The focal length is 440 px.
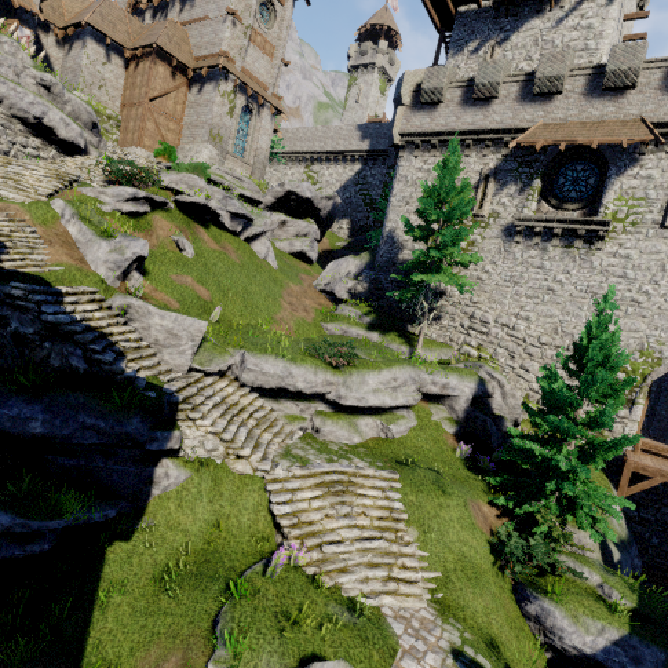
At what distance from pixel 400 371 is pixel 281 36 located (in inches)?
1185

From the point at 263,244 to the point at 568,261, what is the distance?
16.0 m

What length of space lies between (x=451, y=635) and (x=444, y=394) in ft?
30.4

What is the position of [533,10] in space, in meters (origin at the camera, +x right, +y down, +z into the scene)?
(12.52, -20.28, 28.59)

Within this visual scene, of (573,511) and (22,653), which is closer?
(22,653)

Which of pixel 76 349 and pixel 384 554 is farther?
pixel 384 554

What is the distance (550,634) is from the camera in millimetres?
11085

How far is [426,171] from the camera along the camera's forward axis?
25.8 meters

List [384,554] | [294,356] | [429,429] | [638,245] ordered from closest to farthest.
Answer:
[384,554] < [294,356] < [429,429] < [638,245]

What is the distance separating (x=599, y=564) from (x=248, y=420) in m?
11.4

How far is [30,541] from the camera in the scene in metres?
8.44

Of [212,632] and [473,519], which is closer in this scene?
[212,632]

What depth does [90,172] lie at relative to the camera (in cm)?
2025

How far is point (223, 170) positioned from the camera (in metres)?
30.6

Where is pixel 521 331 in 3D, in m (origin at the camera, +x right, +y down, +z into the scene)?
(9.34, -0.11, 22.17)

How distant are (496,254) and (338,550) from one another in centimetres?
1792

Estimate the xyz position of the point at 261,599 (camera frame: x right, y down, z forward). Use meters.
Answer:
(-1.51, 5.48, 8.87)

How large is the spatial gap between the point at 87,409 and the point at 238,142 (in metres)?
28.8

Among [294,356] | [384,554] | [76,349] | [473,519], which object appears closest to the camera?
[76,349]

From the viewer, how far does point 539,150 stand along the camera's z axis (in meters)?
22.7

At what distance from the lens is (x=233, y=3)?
1209 inches

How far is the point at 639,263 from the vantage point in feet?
66.1

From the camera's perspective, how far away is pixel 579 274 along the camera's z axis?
21.4 meters
